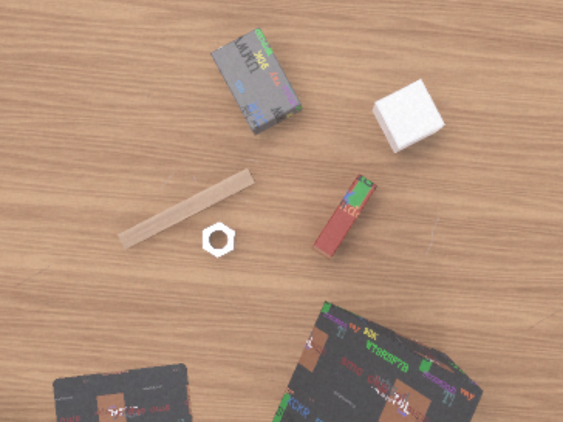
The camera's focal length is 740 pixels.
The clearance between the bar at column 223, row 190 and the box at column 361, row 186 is 5.3 centimeters.
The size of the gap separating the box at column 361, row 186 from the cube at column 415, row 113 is 2.6 centimeters.
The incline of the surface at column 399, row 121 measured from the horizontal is 0°.
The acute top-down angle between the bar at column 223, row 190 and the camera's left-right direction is 27°.
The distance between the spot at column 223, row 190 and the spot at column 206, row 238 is 3.2 centimeters.
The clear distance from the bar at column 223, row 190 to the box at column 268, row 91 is 2.2 centimeters.
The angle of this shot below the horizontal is 86°.
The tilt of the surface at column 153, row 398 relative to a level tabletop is 0°.
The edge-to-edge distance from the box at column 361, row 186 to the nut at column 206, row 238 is 4.9 centimeters.
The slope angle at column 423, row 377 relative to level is 53°.
